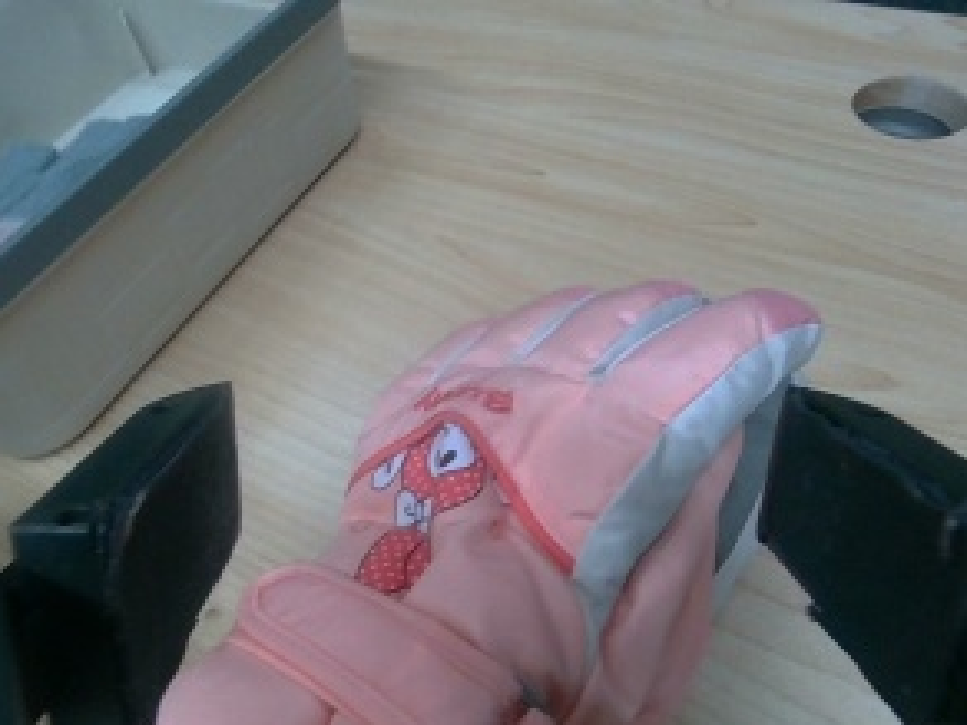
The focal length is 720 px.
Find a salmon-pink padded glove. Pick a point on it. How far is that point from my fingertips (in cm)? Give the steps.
Where the fingertips would meet: at (486, 438), depth ≈ 11.2 cm
Salmon-pink padded glove: at (468, 657), depth ≈ 13.0 cm
Ahead = object depth - fingertip depth = 13.0 - 11.2 = 1.8 cm
Right of the fingertips ≈ -0.2 cm
Down from the fingertips ≈ 4.1 cm
Distance = √(ahead² + right² + down²) = √(1.8² + (-0.2)² + 4.1²) = 4.5 cm
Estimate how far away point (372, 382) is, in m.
0.288
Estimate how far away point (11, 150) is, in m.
0.394
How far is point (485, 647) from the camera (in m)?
0.134
